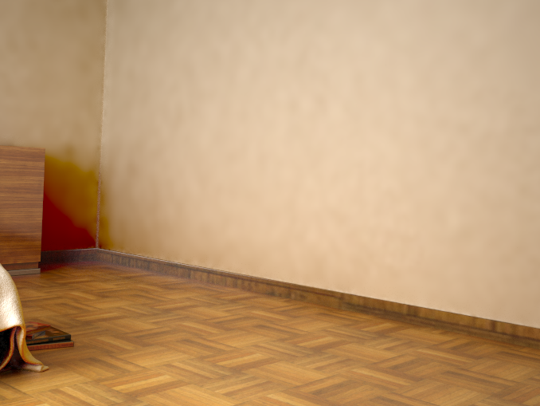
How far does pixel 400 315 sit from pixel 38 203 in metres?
2.62

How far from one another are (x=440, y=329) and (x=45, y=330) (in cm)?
202

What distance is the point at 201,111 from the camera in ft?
16.5

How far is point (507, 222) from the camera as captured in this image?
3.57m

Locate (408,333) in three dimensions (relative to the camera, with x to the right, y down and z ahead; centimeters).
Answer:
(70, 66, 366)

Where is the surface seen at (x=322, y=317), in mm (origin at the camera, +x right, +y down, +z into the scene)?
(284, 628, 3944)

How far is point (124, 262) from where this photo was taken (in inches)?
220

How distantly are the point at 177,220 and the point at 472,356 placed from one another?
2552 millimetres

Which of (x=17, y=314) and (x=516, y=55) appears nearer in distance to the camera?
(x=17, y=314)

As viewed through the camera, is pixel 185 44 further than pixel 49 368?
Yes

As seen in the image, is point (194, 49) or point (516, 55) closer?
point (516, 55)

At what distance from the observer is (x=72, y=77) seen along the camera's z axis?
5558mm

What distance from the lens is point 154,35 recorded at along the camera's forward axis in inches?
211

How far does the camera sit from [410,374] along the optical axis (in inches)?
115

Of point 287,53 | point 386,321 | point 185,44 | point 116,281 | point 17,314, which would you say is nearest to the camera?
point 17,314

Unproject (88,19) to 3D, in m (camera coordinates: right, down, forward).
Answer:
(-1.50, -1.51, 5.63)

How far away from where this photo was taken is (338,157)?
13.9 ft

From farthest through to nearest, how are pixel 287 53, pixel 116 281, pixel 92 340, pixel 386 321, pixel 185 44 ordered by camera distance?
pixel 185 44, pixel 116 281, pixel 287 53, pixel 386 321, pixel 92 340

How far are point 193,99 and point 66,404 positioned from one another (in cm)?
308

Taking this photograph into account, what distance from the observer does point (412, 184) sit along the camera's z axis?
391 cm

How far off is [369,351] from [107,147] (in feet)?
10.8

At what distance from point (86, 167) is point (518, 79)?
3532 millimetres

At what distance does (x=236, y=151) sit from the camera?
4.79m
